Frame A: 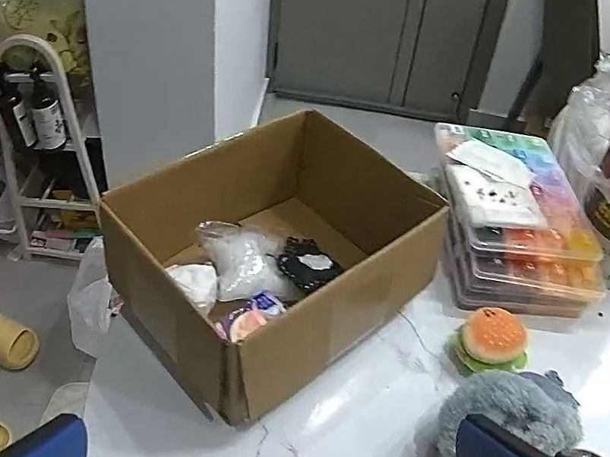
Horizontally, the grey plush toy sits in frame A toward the right.
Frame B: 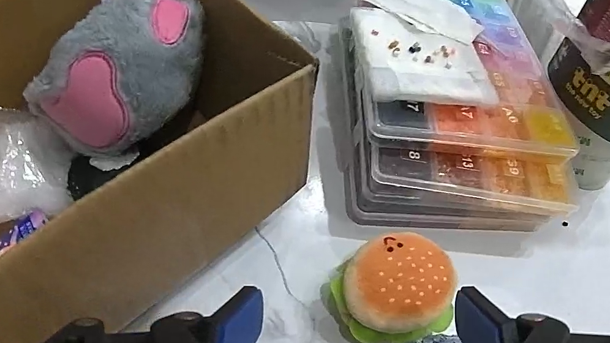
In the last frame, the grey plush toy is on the left.
